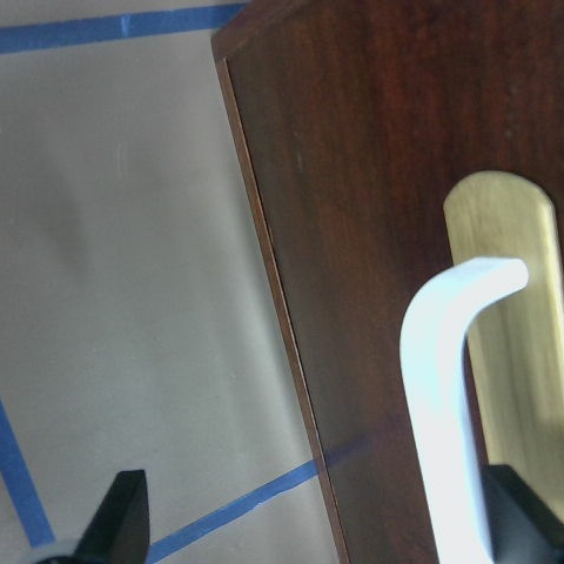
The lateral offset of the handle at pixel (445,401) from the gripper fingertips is 0.030 meters right.
